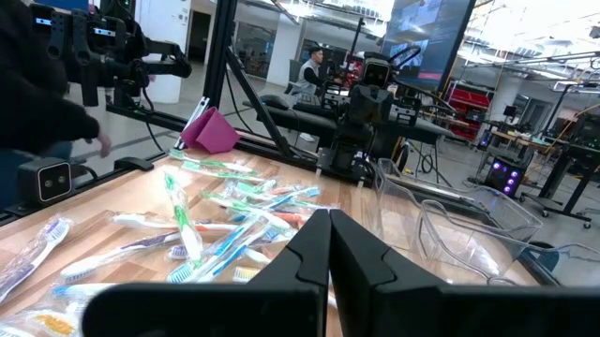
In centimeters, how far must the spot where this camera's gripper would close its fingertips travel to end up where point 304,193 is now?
49.2

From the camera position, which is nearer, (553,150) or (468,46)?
(553,150)

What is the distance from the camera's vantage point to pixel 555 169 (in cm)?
439.6

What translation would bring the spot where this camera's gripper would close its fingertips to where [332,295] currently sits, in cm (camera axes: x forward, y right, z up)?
(23.6, 2.6, -12.3)

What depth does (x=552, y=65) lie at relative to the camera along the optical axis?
15.241 feet

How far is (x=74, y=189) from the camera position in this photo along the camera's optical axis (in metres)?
0.425

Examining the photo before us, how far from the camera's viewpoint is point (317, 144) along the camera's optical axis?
115.9cm

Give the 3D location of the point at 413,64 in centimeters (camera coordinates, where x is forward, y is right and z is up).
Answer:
(113.8, 42.6, 39.9)

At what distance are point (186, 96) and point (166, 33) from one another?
2.720ft

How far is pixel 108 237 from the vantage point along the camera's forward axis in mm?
353

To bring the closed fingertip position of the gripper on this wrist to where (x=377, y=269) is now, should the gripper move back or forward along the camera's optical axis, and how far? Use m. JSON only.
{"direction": "back", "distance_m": 0.045}

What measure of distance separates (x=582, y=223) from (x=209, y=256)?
18.580 ft

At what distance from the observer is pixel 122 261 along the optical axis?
0.323m

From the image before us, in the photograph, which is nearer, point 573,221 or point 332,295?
point 332,295

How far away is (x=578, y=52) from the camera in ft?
14.875

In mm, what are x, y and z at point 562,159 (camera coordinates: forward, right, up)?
(4319, 3741, 155)

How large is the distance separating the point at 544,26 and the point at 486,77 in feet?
3.191

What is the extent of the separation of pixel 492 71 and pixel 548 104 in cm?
99.3

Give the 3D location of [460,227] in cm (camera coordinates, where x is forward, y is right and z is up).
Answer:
(47.6, 25.2, -8.9)

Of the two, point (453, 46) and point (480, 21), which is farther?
point (480, 21)

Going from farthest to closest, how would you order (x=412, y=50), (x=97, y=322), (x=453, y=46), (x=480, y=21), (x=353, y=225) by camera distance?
(x=480, y=21)
(x=412, y=50)
(x=453, y=46)
(x=353, y=225)
(x=97, y=322)

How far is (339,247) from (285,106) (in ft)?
3.541

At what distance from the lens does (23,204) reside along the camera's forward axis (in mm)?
366

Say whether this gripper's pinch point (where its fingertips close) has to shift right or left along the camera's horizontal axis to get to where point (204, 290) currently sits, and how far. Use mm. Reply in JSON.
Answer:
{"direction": "left", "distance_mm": 22}

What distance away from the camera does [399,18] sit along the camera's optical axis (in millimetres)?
1380

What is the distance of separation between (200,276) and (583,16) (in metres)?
6.298

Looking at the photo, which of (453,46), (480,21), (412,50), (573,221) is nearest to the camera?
(453,46)
